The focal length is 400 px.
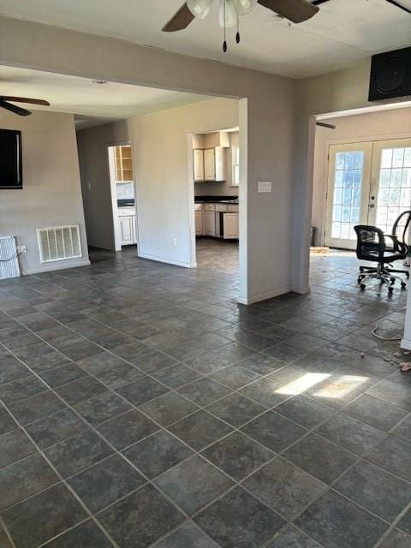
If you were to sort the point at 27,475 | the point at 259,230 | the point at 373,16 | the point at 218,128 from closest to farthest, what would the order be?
the point at 27,475
the point at 373,16
the point at 259,230
the point at 218,128

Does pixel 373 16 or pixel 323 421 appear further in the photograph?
pixel 373 16

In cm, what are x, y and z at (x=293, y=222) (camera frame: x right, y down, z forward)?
(112, -66, 511)

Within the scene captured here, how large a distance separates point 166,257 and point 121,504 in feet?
18.3

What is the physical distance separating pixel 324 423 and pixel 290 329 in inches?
62.8

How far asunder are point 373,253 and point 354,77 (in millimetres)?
2308

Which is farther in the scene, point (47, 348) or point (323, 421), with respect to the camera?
point (47, 348)

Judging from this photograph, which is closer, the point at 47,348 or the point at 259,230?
the point at 47,348

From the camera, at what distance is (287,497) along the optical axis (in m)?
1.90

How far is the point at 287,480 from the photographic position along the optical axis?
200 centimetres

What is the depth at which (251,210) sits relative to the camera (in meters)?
4.60

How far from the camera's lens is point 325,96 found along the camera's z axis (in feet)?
14.9

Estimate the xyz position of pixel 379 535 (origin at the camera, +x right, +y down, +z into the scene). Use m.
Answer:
(0.74, 1.11, 1.69)

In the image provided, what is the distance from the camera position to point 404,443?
226 cm

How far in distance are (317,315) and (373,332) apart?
26.3 inches

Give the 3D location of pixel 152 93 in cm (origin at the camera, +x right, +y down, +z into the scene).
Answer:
(-68, -233, 516)

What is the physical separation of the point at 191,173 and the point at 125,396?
175 inches

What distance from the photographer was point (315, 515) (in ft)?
5.88

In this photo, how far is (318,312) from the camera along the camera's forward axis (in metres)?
4.49

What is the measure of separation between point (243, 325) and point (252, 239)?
44.0 inches

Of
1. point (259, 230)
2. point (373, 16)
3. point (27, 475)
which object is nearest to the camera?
point (27, 475)

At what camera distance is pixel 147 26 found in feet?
9.71

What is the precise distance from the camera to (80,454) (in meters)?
2.23
